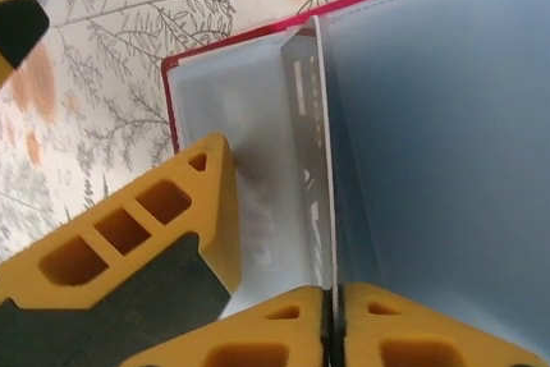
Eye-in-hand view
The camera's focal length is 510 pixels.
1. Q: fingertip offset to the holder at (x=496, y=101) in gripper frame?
Should be 29 millimetres right, 36 millimetres up and 15 millimetres forward.
